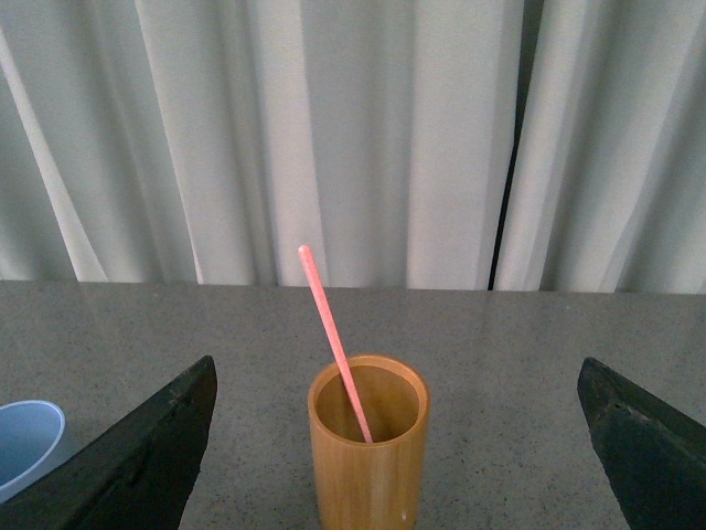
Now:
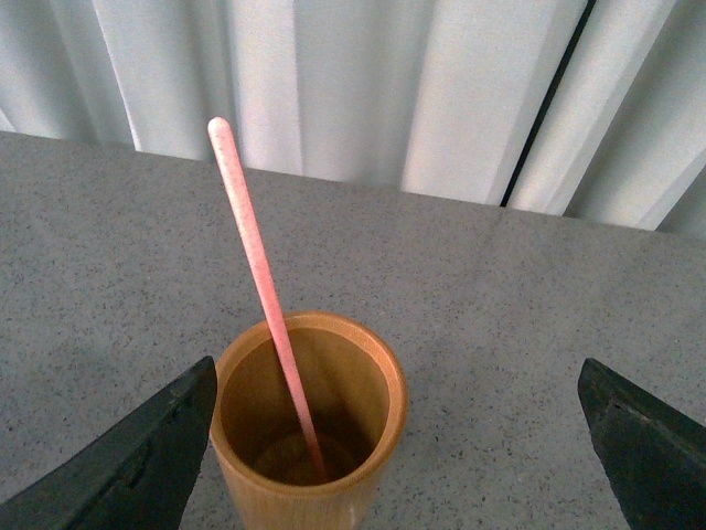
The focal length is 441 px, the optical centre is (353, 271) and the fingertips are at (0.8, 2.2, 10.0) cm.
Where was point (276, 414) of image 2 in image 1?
[345, 432]
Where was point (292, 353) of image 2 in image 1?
[353, 382]
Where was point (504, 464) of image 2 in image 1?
[518, 473]
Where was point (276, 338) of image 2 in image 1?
[342, 371]
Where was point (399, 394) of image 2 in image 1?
[425, 395]
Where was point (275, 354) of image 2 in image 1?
[342, 385]
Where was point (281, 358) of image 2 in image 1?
[347, 385]
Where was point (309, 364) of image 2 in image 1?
[363, 394]
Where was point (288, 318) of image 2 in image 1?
[349, 359]
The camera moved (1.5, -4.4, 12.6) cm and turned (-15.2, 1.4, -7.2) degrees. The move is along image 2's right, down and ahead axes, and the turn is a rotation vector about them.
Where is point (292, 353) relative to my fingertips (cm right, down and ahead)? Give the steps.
In image 1: (353, 382)
Lens distortion: small
Without the rotation = (353, 382) rotated by (15.2, -1.4, 7.2) degrees = (336, 262)
Shift in y = 262 - 353 = -91 px
Pixels from centre = 262 - 271 = -9 px
Depth = (focal length * move down - pixels from centre * move ahead) / shift = (441 * (-4.4) - (-9) * 12.6) / (-91) = (-1940.4 - (-113.4)) / (-91) = -1827 / (-91) = 20.1 cm
Right of the camera = (x - centre x) * depth / focal length = (292 - 353) * 20.1 / 441 = -2.8 cm
Down from the camera = (y - centre y) * depth / focal length = (353 - 271) * 20.1 / 441 = 3.7 cm
From the fingertips = (right, down, depth) - fingertips = (-2.8, 3.7, 20.1) - (0.8, 2.2, 10.0) = (-3.6, 1.5, 10.1) cm
Between the fingers? no
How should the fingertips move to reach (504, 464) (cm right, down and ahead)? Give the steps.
In image 1: (518, 473)
Lens distortion: small
Without the rotation = (518, 473) rotated by (15.2, -1.4, 7.2) degrees = (476, 360)
Shift in y = 360 - 464 = -104 px
Pixels from centre = 360 - 271 = 89 px
Depth = (focal length * move down - pixels from centre * move ahead) / shift = (441 * (-4.4) - 89 * 12.6) / (-104) = (-1940.4 - 1121.4) / (-104) = -3061.8 / (-104) = 29.4 cm
Right of the camera ≈ 10.2 cm
Down from the camera ≈ 13.0 cm
From the fingertips = (right, down, depth) - fingertips = (10.2, 13.0, 29.4) - (0.8, 2.2, 10.0) = (9.4, 10.8, 19.4) cm
Between the fingers? no
